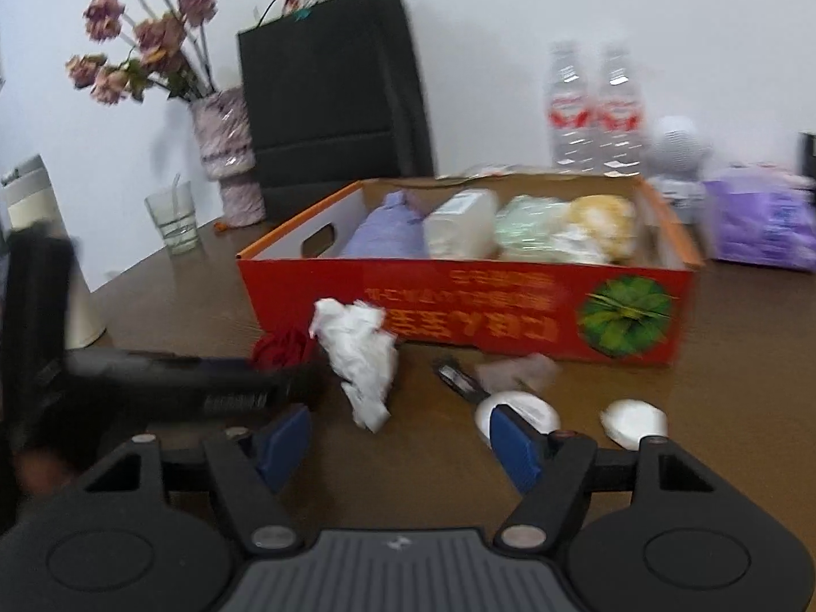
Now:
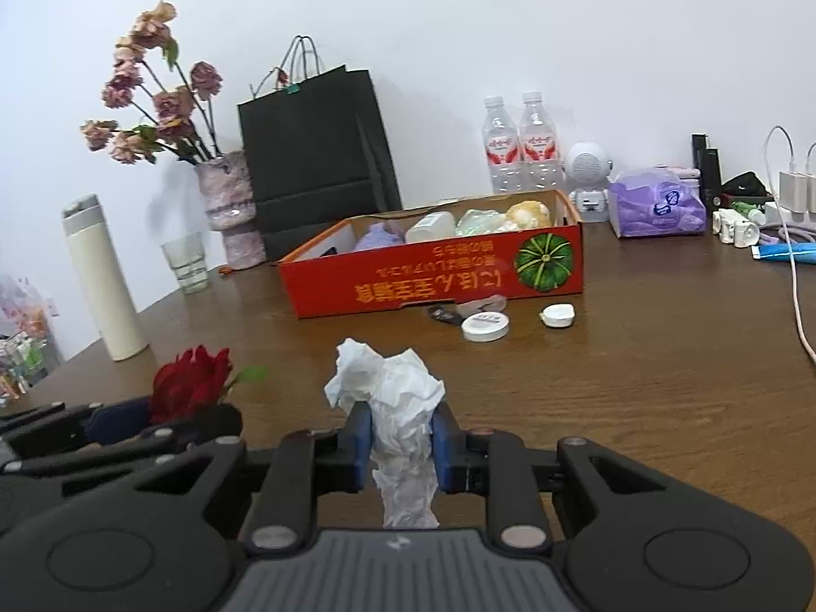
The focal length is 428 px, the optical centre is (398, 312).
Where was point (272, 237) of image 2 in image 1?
[272, 193]
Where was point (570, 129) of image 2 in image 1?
[657, 96]
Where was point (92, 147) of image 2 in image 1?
[78, 85]
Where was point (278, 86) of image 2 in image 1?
[286, 10]
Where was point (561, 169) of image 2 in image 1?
[644, 146]
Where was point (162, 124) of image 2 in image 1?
[144, 59]
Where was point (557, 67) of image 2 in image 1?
[648, 14]
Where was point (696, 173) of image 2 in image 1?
[809, 183]
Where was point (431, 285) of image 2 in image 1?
[444, 323]
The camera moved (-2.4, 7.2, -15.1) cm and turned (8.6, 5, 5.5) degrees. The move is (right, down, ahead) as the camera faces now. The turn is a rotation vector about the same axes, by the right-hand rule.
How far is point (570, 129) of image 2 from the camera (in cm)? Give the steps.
Match in image 1: (657, 96)
Lens distortion: too large to triangulate
Depth by eye ≈ 64.1 cm
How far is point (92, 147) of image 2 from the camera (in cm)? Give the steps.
Match in image 1: (78, 85)
Lens distortion: too large to triangulate
Depth by eye ≈ 69.2 cm
